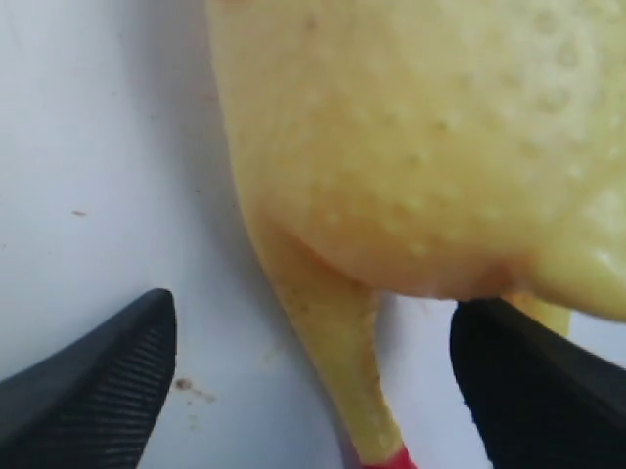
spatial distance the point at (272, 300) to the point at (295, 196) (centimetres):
6.1
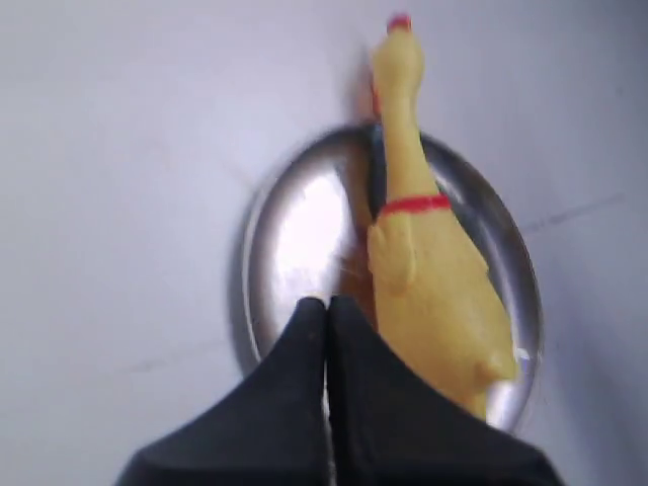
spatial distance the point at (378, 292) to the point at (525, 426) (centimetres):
19.4
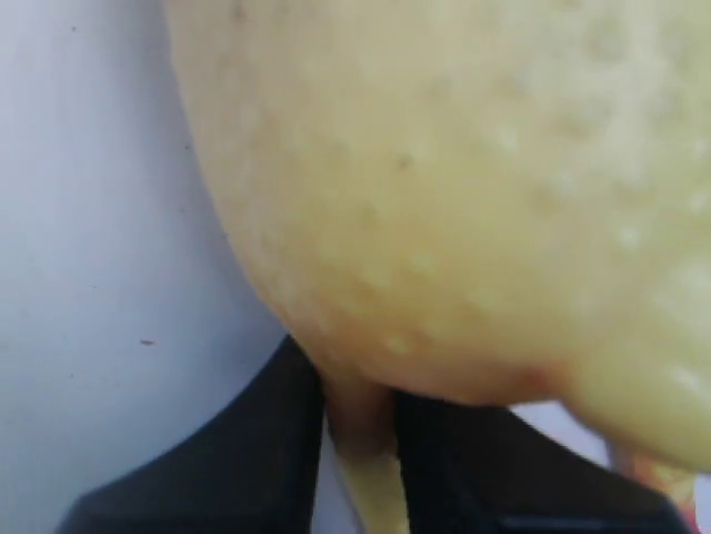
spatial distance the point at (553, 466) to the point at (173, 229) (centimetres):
7.9
